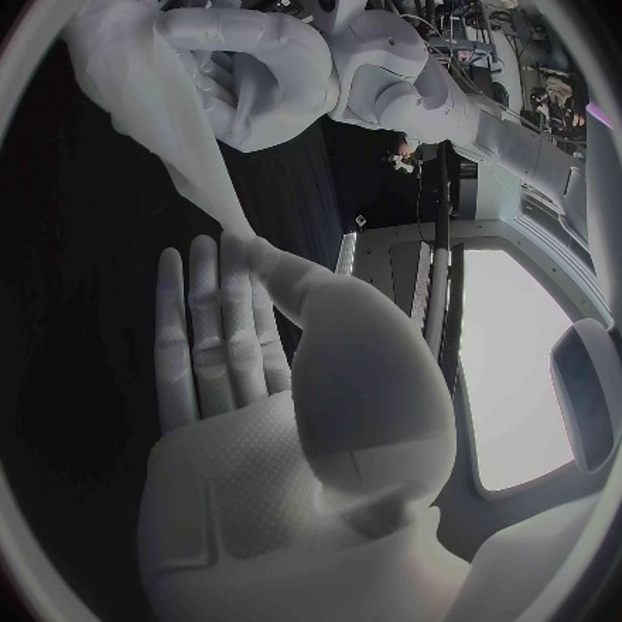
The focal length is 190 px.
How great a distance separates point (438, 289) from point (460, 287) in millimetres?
58

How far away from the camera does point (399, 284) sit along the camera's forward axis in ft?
7.060

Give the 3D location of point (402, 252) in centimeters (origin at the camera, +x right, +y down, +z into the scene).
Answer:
(128.4, -65.2, 245.0)

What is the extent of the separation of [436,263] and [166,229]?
2.723 feet

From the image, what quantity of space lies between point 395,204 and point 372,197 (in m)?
0.372

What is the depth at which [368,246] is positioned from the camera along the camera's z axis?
279.4 cm

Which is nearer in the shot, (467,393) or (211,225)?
(211,225)

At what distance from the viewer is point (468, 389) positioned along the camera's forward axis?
105.2 cm

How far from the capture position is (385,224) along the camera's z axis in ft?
9.574

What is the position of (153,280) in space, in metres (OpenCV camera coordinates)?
(-0.479, -0.071, 0.455)

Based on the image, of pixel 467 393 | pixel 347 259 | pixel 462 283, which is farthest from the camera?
pixel 347 259

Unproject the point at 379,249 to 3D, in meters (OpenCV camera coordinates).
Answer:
(1.022, -0.726, 2.664)

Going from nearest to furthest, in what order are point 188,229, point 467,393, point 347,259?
point 188,229 < point 467,393 < point 347,259

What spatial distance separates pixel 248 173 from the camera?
2.856 ft

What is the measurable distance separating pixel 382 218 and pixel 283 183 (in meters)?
2.202

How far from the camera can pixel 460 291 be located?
389mm

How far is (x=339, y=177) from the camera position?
8.663ft

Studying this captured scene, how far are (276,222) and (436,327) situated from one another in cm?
104.5

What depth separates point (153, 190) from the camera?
0.421 m

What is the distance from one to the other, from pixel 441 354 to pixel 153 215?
2.807 ft

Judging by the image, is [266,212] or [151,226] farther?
[266,212]

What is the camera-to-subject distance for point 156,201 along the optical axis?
0.437 meters
